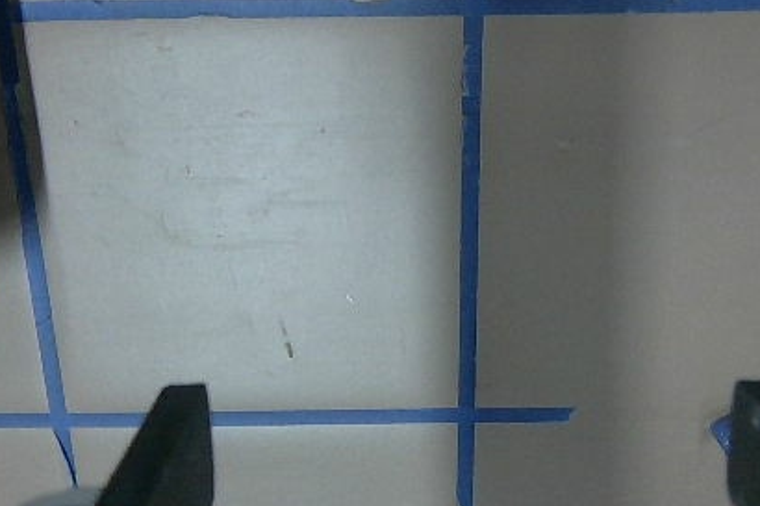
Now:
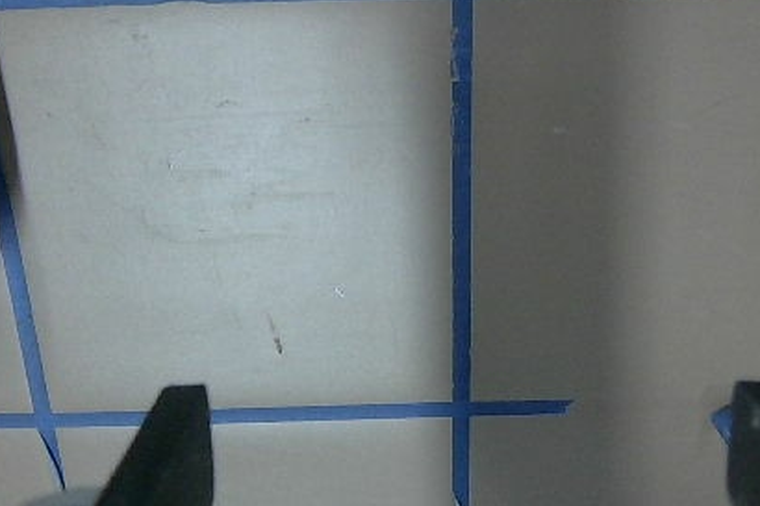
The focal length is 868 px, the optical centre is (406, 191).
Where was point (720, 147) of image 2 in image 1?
[718, 163]
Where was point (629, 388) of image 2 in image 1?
[629, 397]
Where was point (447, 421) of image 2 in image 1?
[452, 427]
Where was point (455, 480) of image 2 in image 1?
[458, 487]
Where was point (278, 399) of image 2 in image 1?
[288, 403]
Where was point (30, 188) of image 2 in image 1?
[55, 192]
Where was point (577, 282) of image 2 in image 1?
[580, 292]
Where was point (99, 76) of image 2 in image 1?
[124, 86]
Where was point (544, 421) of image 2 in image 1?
[546, 429]
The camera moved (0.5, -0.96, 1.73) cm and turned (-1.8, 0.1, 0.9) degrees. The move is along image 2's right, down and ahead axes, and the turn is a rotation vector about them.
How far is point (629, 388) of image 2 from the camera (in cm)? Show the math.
Same point in image 1: (629, 397)
Lens distortion: small
Corrected for the turn = (629, 397) rotated by (1.8, -0.1, -0.9) degrees = (629, 365)
Shift in y = 365 - 388 = -23 px
Pixels from centre = 365 - 191 = 174 px
Depth = (focal length × move down - pixels from centre × move ahead) / shift = (868 × (-0.96) - 174 × 1.73) / (-23) = (-833.28 - 301.02) / (-23) = -1134.3 / (-23) = 49.3 cm
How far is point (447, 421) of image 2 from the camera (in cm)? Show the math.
Same point in image 1: (452, 427)
Lens distortion: small
Corrected for the turn = (452, 427) rotated by (1.8, -0.1, -0.9) degrees = (454, 397)
Shift in y = 397 - 421 = -24 px
Pixels from centre = 397 - 191 = 206 px
Depth = (focal length × move down - pixels from centre × move ahead) / shift = (868 × (-0.96) - 206 × 1.73) / (-24) = (-833.28 - 356.38) / (-24) = -1189.66 / (-24) = 49.6 cm
